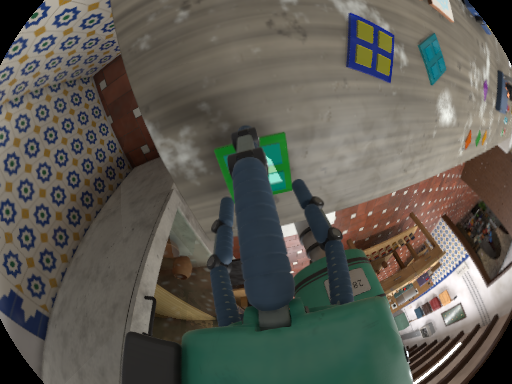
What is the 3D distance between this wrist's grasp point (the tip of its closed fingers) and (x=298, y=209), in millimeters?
102

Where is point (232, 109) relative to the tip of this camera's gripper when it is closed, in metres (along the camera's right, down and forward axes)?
(-0.026, -0.071, -0.019)

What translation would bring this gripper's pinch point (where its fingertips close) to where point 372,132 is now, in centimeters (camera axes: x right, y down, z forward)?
(15.2, -6.7, 0.6)

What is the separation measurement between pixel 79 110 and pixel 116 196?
1.940 ft

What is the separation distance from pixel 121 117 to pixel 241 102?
3.842ft

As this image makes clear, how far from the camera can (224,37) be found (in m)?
0.11

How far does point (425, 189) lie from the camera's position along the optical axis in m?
1.57

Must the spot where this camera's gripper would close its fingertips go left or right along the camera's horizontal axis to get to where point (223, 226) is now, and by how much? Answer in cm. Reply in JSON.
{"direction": "left", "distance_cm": 3.4}

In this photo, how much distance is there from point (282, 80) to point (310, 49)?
0.05m

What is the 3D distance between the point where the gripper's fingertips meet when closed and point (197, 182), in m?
0.08

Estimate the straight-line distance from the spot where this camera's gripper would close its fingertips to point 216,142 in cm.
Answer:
6.1

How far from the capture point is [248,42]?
0.384ft

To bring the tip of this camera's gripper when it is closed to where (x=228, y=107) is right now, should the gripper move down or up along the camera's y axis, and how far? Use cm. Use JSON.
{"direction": "up", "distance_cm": 7.2}

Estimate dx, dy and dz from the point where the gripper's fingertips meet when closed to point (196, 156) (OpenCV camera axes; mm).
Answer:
(-69, -28, 7)

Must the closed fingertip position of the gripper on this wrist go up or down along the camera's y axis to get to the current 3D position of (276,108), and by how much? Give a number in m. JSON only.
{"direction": "up", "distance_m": 0.073}

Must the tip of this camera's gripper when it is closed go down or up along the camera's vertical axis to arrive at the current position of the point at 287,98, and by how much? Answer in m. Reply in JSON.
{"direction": "up", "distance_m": 0.083}

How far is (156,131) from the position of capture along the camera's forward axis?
0.519 feet

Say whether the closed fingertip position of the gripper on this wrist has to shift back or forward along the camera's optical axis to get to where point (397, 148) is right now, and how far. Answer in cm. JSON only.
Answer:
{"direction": "forward", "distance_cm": 2.3}

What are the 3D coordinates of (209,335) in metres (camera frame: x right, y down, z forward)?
(-0.013, 0.042, 0.036)

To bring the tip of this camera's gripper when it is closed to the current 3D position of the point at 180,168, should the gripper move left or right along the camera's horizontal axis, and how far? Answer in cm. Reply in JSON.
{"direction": "left", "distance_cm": 9.2}
